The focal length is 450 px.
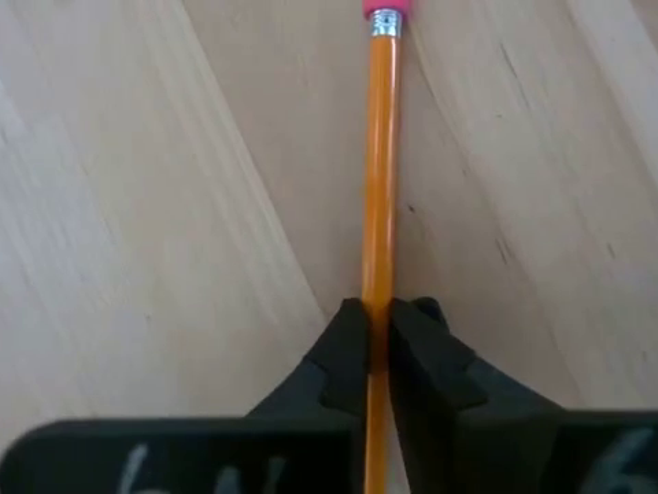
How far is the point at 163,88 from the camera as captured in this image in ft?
0.37

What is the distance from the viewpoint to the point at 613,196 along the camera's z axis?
90 mm

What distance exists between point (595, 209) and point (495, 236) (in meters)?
0.02

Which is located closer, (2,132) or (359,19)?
(359,19)

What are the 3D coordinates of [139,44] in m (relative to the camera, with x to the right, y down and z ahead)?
(-0.049, -0.052, 0.115)

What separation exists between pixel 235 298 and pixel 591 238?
0.08 metres

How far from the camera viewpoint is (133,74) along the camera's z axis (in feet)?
0.38

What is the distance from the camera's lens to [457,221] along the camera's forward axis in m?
0.10

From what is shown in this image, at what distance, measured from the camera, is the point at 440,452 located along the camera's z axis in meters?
0.07

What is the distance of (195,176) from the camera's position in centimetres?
11.2

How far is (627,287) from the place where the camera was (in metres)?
0.09

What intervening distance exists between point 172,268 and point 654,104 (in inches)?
4.52

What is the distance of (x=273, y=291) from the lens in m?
0.11

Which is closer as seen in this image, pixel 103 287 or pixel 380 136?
pixel 380 136

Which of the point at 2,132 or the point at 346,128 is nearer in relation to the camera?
the point at 346,128

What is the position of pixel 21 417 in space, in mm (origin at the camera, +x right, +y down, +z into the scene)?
(-87, 48, 127)

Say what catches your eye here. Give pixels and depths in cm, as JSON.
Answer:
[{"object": "orange pencil", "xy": [380, 180], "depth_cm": 9.8}]

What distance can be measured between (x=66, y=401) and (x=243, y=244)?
0.07 meters
